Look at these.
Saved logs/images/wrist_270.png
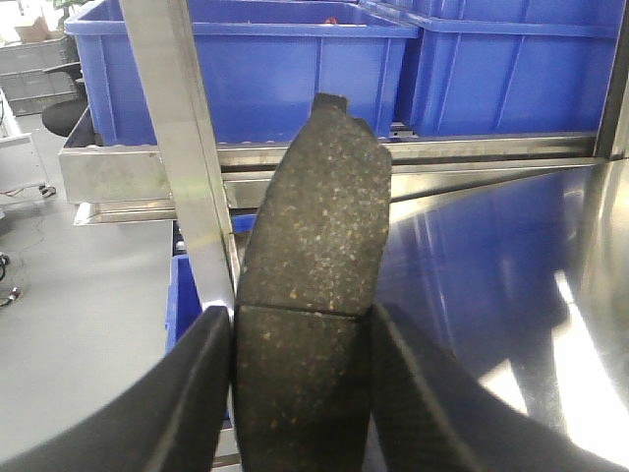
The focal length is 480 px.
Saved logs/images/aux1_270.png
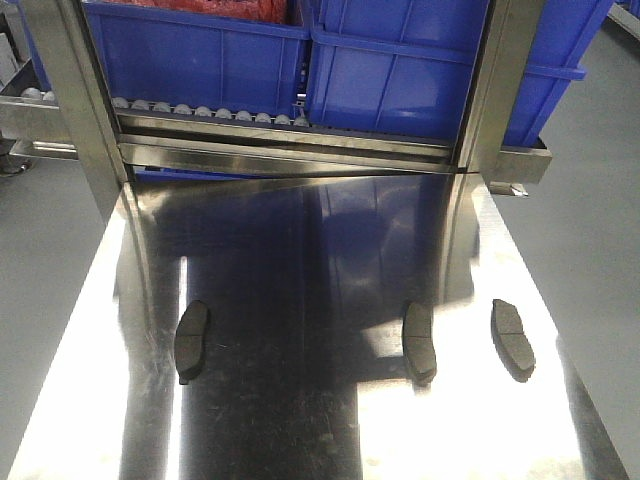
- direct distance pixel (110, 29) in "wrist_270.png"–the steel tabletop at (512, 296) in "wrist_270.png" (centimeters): 52.2
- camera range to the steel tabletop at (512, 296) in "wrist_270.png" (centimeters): 46.7
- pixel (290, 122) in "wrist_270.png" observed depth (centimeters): 72.7
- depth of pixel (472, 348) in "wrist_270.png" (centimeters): 41.4
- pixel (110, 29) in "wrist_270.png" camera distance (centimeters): 56.2
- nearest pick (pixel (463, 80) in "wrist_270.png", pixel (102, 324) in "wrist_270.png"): pixel (463, 80) in "wrist_270.png"
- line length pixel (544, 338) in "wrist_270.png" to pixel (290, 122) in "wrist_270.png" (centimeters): 45.5
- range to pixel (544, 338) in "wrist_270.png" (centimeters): 41.5
